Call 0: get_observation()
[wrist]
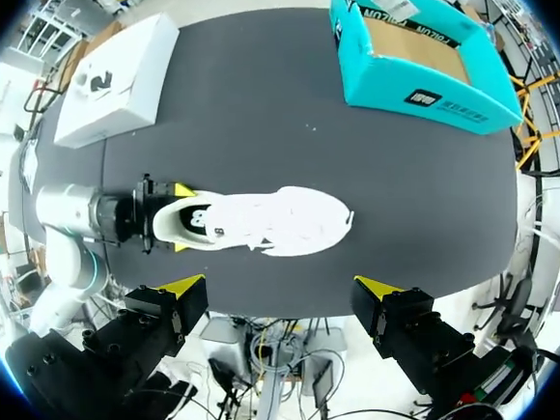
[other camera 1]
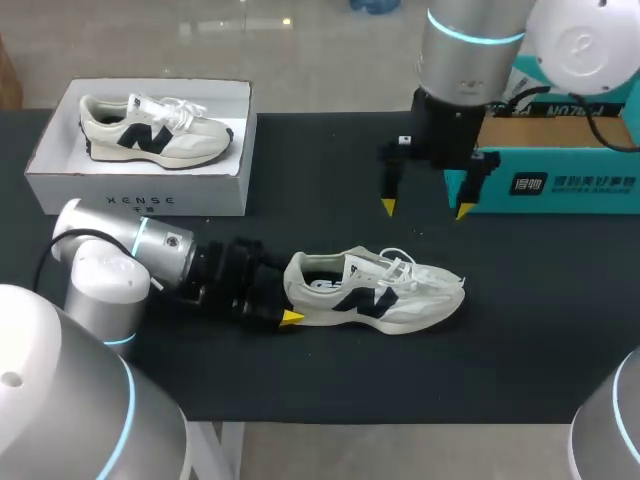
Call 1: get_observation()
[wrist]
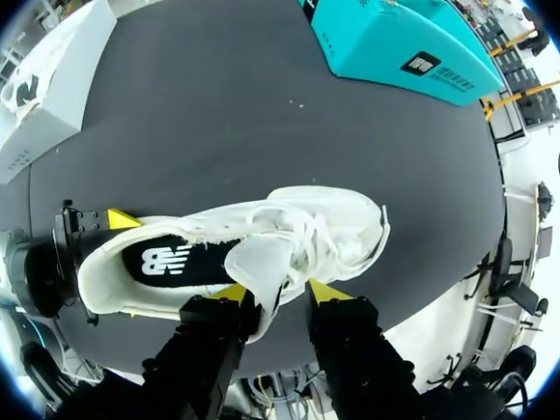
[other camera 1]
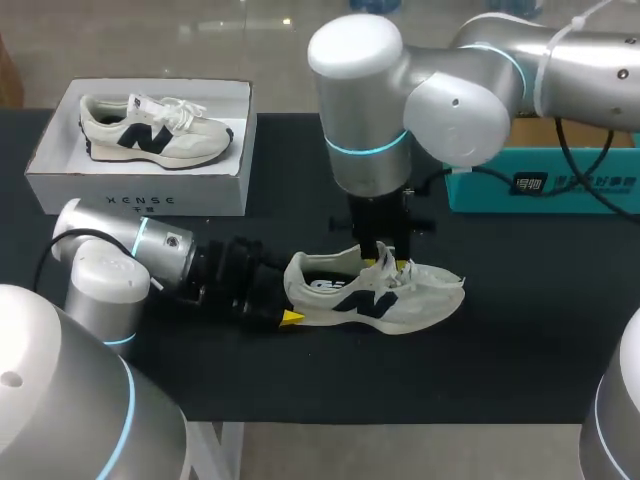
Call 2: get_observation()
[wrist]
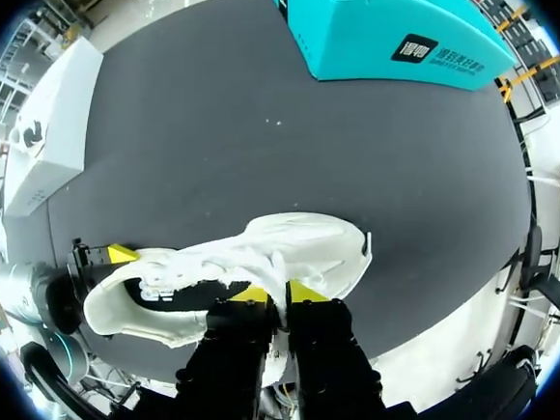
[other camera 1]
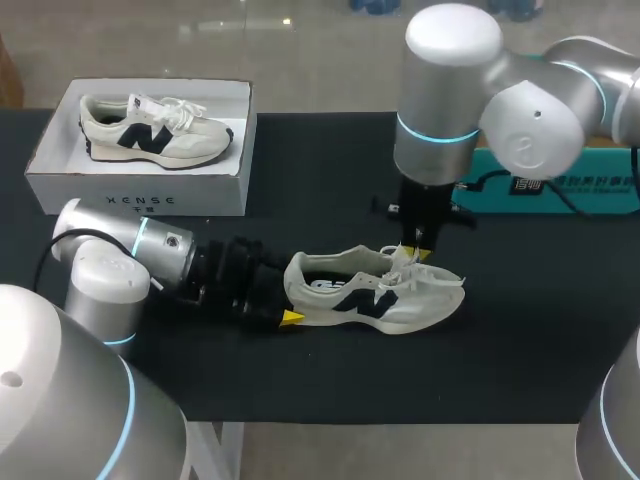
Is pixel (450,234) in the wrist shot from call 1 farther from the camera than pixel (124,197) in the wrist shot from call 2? Yes
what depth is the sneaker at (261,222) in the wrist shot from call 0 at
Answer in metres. 0.260 metres
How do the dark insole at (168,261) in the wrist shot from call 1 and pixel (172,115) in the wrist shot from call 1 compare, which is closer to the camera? The dark insole at (168,261) in the wrist shot from call 1
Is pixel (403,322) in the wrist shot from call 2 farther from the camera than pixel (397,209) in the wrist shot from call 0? No
